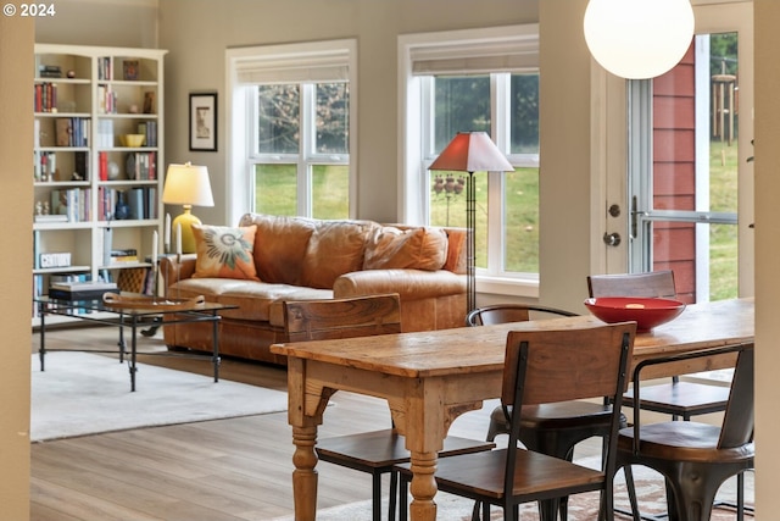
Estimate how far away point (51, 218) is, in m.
9.617
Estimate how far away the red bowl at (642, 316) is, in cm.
383.2
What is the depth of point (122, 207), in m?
10.086
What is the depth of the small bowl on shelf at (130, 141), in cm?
1006.2
